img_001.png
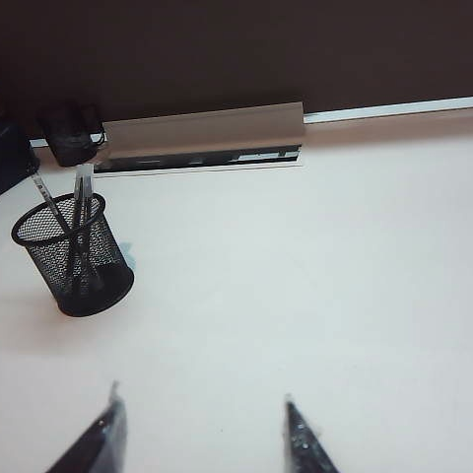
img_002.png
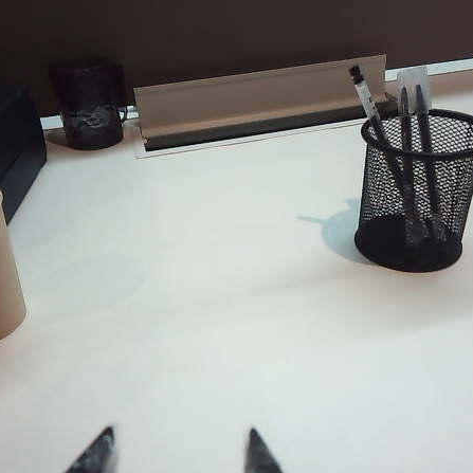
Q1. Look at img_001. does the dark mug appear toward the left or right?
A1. left

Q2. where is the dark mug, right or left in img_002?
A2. left

